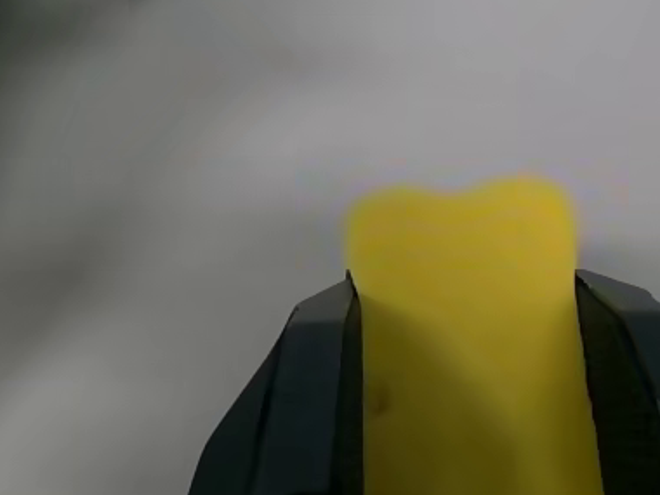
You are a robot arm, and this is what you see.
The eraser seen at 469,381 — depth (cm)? 8.6 centimeters
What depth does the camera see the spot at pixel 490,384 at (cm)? 8.5 centimeters
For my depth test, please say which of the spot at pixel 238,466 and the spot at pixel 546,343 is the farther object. the spot at pixel 546,343
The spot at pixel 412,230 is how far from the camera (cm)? 9.5 centimeters
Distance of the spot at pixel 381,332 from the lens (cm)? 9.0 centimeters
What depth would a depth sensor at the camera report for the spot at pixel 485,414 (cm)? 8.4 centimeters
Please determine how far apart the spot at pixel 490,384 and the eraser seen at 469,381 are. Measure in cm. 0.3 centimeters
